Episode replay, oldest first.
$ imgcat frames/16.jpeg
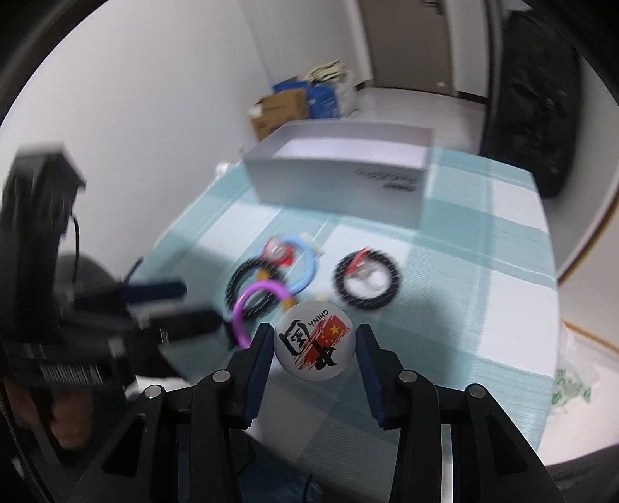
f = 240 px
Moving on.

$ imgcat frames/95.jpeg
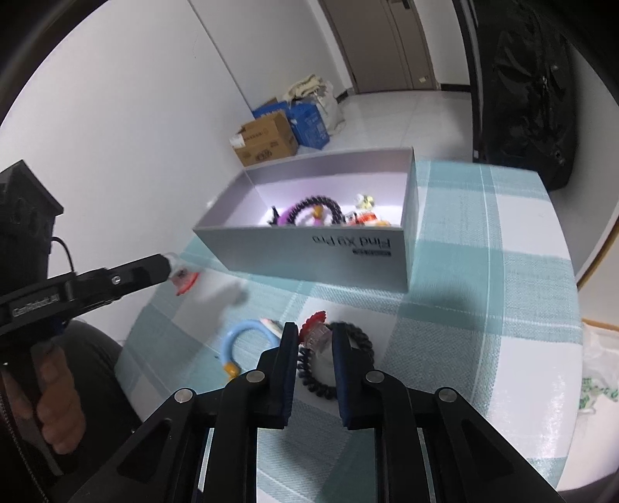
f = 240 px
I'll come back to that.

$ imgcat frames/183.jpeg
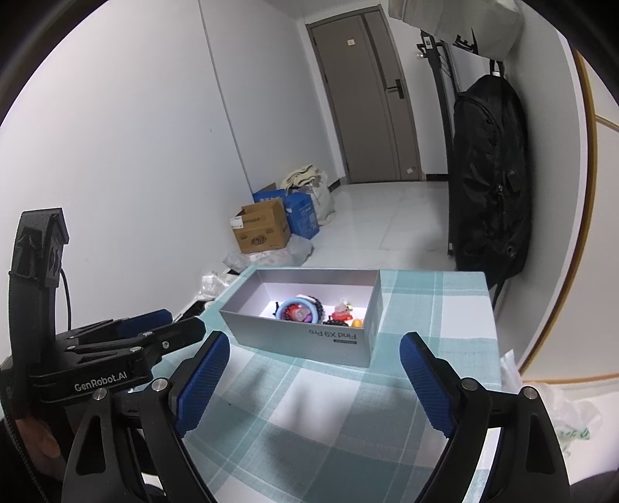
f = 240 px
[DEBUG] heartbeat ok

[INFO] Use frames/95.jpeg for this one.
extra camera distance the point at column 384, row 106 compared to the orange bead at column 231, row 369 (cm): 136
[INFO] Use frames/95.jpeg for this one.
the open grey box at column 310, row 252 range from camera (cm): 16
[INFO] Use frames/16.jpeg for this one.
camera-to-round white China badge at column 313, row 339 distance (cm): 12
